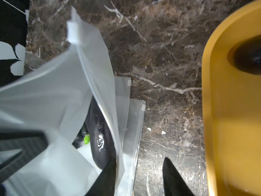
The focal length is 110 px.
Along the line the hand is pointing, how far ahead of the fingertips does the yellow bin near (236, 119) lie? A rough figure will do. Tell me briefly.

3 in more.

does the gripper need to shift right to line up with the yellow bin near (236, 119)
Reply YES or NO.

YES

